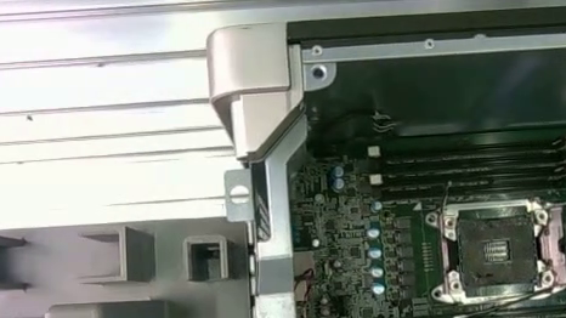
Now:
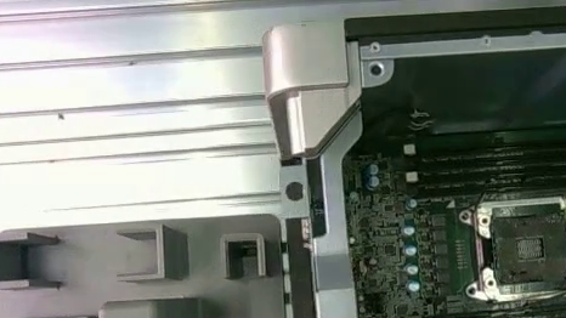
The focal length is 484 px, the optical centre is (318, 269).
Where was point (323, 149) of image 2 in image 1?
[268, 153]
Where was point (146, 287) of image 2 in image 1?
[113, 288]
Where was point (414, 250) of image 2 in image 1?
[379, 253]
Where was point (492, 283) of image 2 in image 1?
[458, 286]
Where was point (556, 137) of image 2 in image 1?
[524, 140]
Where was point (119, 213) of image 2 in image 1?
[86, 214]
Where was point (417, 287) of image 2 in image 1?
[381, 289]
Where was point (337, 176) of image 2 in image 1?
[281, 180]
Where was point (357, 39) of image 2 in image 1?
[299, 42]
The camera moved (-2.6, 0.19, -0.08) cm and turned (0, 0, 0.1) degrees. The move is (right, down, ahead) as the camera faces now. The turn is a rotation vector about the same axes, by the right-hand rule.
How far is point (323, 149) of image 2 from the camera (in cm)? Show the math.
Match in image 1: (268, 153)
Lens distortion: small
Corrected for the turn = (268, 153) rotated by (0, 0, -0.1) degrees = (268, 153)
Shift in x = 268 - 323 = -55 px
Pixels from centre = 268 - 318 = -50 px
Depth = (focal length · move right - pixels from centre · move ahead) / shift = (484 · (-2.6) - (-50) · (-0.08)) / (-55) = (-1258.4 - 4) / (-55) = -1262.4 / (-55) = 23.0 cm
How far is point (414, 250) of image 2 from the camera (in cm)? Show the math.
Match in image 1: (379, 253)
Lens distortion: small
Corrected for the turn = (379, 253) rotated by (0, 0, -0.1) degrees = (379, 253)
Shift in x = 379 - 414 = -35 px
Pixels from centre = 379 - 318 = 61 px
Depth = (focal length · move right - pixels from centre · move ahead) / shift = (484 · (-2.6) - 61 · (-0.08)) / (-35) = (-1258.4 - (-4.88)) / (-35) = -1253.52 / (-35) = 35.8 cm
